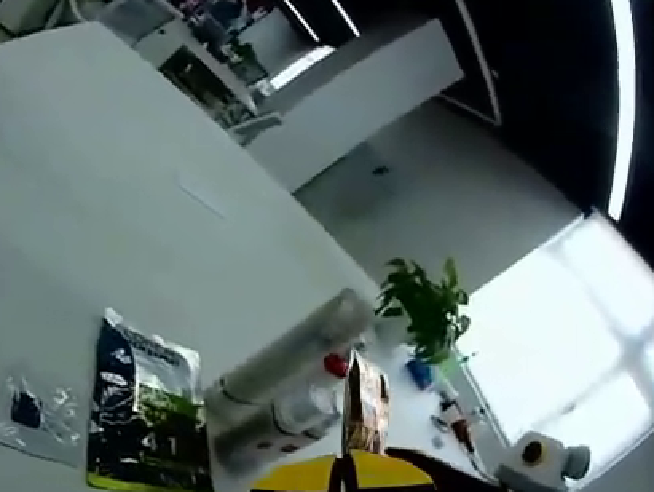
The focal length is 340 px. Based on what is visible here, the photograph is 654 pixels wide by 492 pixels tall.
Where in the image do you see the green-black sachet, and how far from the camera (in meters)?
(149, 427), 0.214 meters

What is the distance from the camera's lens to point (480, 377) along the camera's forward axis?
7.162 ft

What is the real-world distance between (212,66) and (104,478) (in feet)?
8.755

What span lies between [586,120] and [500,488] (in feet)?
9.566

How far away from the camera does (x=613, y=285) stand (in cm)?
193.2

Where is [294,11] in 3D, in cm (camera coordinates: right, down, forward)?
(-57.0, -417.4, 490.4)

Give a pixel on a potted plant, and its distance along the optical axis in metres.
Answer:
[428, 307], 1.062 metres

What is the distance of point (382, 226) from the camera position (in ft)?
10.878

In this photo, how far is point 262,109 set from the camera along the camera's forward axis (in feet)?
10.371

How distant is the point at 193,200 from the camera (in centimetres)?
56.5

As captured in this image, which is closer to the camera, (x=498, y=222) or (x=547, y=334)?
(x=547, y=334)

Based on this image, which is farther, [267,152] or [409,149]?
[409,149]

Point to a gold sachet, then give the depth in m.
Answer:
(364, 401), 0.126 m

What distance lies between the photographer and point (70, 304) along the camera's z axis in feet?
0.740

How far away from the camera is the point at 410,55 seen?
274.1 centimetres

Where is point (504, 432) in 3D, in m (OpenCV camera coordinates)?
(1.266, 1.256, 1.862)

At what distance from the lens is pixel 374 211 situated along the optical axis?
345.6cm

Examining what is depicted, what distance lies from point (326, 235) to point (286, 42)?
5332mm

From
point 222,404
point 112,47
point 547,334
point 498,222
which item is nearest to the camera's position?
point 222,404

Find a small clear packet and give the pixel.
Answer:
(37, 414)

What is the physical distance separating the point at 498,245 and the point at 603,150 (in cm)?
130.4

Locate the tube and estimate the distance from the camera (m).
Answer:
(292,350), 0.270 m
